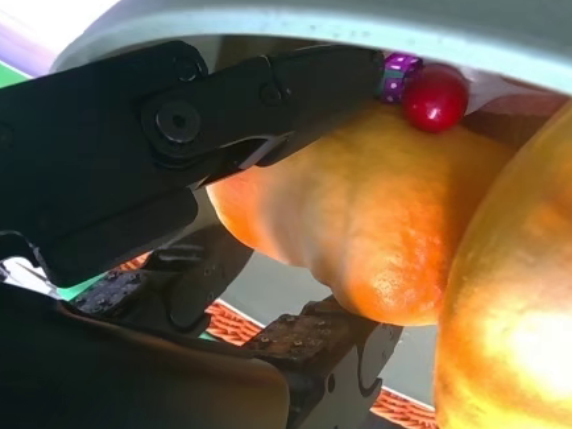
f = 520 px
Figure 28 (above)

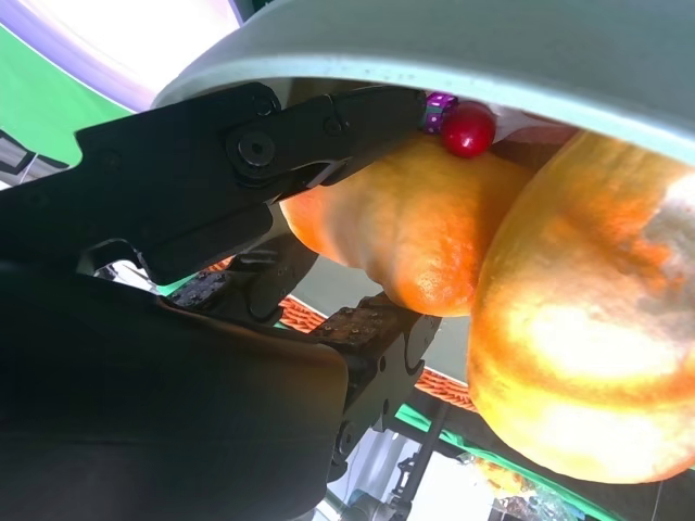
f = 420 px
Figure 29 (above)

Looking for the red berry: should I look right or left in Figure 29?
right
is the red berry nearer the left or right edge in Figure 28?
right
